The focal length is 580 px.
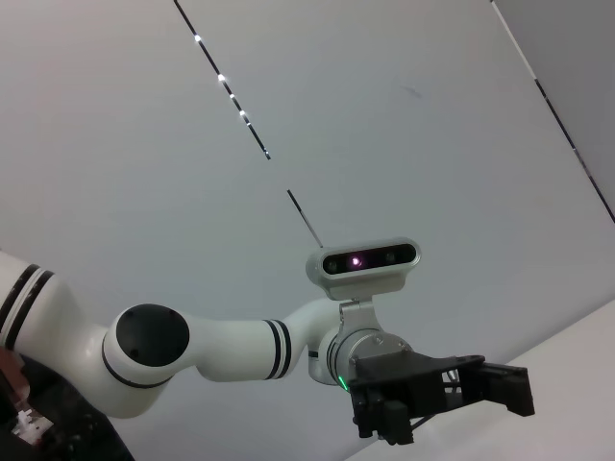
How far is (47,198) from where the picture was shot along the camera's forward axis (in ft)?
2.74

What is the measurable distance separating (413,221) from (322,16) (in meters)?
0.33

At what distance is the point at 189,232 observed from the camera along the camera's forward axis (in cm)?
85.7

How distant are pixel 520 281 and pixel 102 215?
2.082ft

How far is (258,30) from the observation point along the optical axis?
2.798 ft

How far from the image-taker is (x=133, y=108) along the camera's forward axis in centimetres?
83.8

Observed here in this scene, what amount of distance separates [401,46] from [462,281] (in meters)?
0.37

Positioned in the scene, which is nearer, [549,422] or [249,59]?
[549,422]

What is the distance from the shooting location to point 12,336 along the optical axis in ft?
1.57

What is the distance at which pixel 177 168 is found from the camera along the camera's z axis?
850mm

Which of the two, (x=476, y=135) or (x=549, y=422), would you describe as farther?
(x=476, y=135)

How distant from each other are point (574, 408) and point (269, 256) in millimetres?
448

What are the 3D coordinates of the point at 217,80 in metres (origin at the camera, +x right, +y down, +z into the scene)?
(-0.140, -0.221, 0.848)

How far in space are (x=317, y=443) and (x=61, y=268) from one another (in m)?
0.46

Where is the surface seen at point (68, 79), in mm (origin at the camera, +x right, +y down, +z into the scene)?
(-345, -215, 827)

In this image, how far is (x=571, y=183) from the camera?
0.90m

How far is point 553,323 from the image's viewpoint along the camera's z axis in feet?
2.99

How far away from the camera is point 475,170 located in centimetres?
89.0

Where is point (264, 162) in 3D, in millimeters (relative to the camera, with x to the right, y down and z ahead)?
(-73, -103, 862)

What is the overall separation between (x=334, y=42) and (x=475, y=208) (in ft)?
1.07
